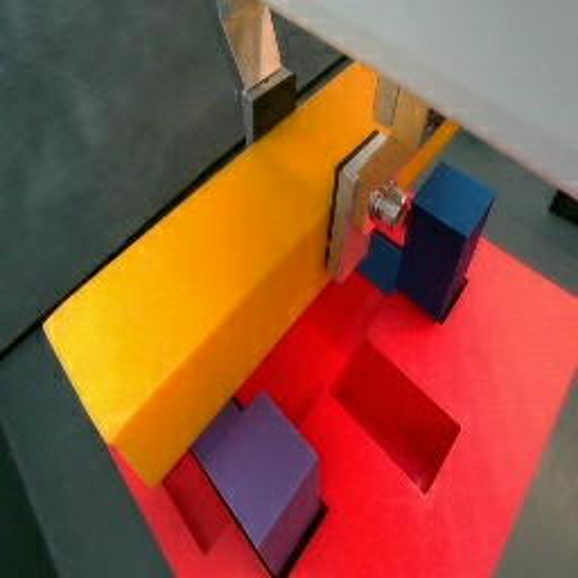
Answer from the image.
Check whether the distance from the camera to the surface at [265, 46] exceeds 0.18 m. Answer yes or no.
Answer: No.
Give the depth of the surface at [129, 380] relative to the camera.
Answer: 0.090 m.
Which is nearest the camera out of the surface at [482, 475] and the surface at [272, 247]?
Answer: The surface at [272, 247].
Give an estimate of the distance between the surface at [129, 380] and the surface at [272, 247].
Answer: 0.049 m.
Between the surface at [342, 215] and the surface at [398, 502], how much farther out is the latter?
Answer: 0.053 m.
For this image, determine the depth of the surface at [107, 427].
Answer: 0.085 m.
